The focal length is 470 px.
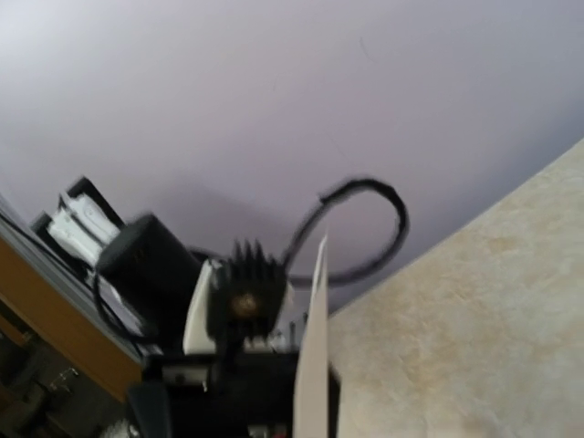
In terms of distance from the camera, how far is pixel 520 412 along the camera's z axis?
0.380m

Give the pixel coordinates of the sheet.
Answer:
[312,365]

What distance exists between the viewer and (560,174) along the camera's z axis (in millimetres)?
594

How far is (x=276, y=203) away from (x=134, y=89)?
272mm

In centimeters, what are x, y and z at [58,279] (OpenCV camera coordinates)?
(-38.8, 10.3, 74.0)

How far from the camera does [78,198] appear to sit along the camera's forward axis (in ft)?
1.703

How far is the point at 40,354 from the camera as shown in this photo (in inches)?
179.44

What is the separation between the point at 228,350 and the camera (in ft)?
0.791

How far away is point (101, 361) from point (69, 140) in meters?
1.153

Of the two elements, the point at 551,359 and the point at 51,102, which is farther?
the point at 51,102

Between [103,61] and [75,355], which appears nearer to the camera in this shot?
[103,61]

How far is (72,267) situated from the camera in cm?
54.4

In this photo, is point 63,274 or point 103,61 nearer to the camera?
point 103,61

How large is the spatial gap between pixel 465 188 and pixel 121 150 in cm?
53.6

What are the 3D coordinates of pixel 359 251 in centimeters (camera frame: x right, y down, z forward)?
(11.6, 5.2, 74.9)

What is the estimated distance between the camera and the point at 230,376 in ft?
0.760

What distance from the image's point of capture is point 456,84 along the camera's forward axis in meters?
0.640

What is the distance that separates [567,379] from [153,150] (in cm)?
60.2
